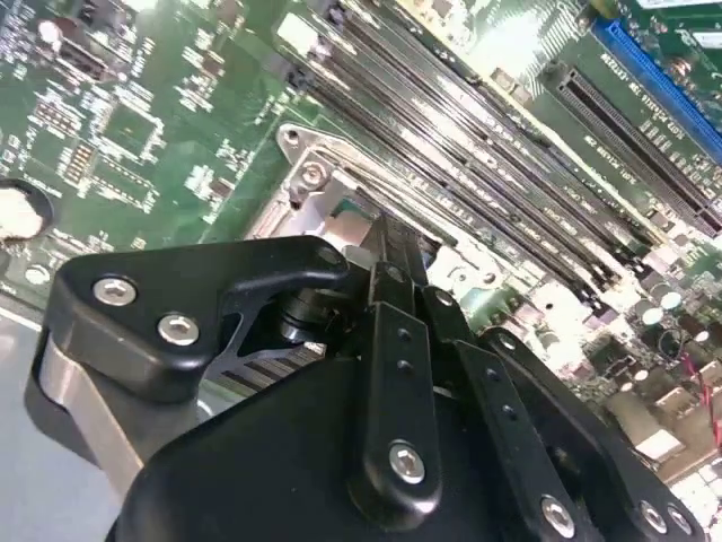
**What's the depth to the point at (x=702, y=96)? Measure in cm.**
13.1cm.

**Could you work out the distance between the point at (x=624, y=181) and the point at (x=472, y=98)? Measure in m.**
0.068m.

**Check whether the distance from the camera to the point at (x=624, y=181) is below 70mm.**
No.

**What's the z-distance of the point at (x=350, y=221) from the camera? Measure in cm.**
16.3cm.

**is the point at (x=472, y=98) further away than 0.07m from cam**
Yes.

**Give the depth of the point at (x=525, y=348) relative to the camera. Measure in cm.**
12.0cm.

